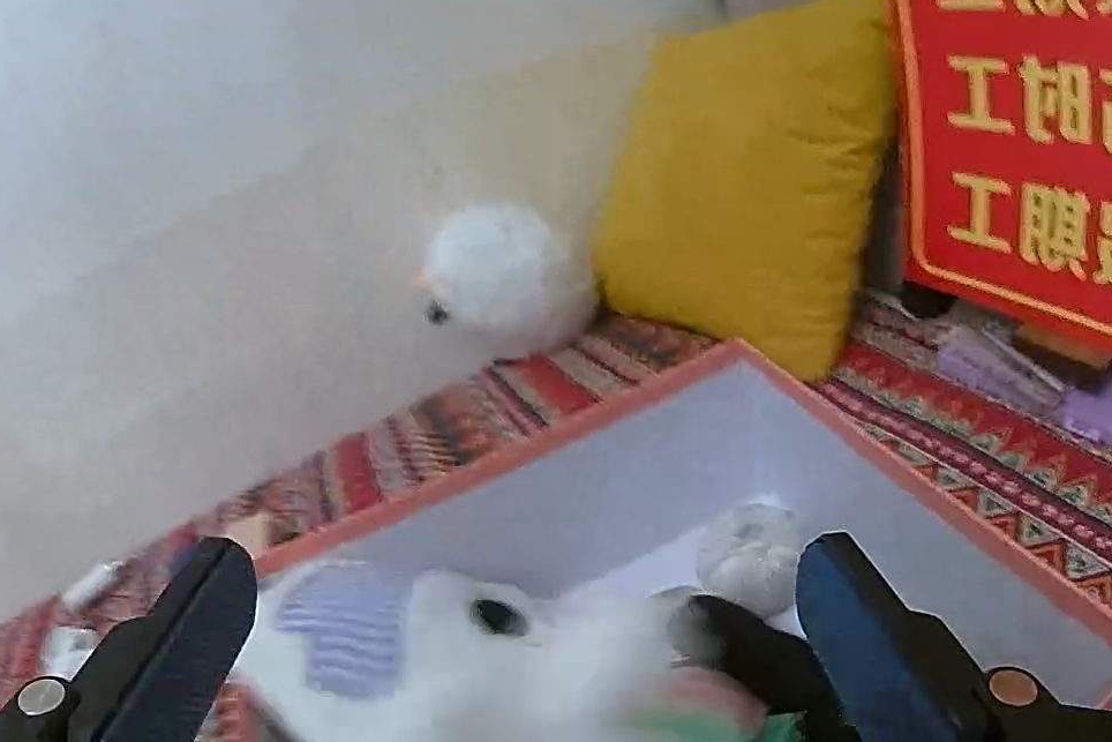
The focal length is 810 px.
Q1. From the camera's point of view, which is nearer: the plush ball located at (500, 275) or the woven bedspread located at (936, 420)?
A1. woven bedspread

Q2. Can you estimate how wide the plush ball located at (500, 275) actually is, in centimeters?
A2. 18.4

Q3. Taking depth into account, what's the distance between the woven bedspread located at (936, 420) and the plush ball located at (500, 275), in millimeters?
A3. 442

